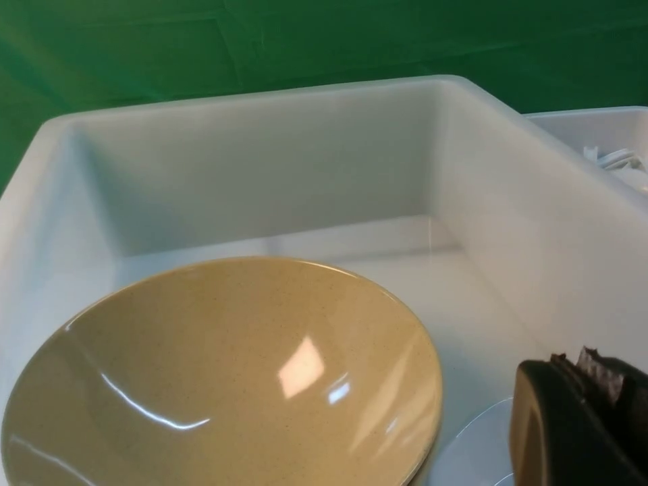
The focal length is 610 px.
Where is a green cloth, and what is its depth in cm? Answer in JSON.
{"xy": [172, 54], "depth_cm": 59.0}
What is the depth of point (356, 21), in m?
0.610
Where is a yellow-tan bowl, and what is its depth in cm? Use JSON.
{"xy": [226, 377], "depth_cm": 41.2}
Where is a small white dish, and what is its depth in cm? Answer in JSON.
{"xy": [476, 453], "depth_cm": 38.3}
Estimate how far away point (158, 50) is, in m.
0.586
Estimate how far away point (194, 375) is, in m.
0.407
